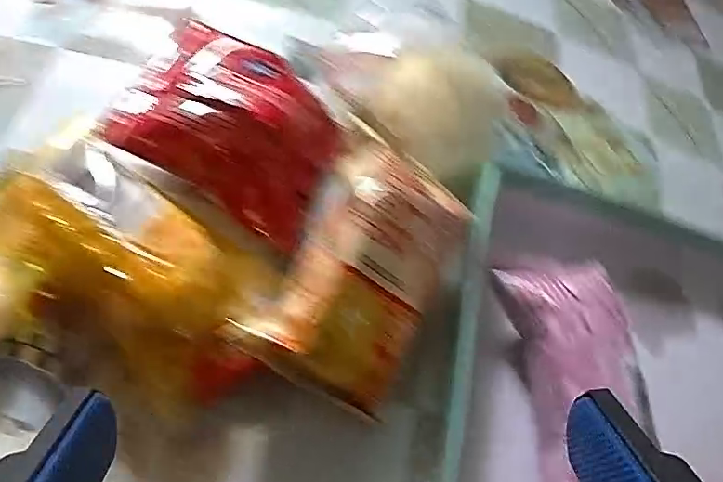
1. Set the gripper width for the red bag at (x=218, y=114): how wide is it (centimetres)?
8.5 centimetres.
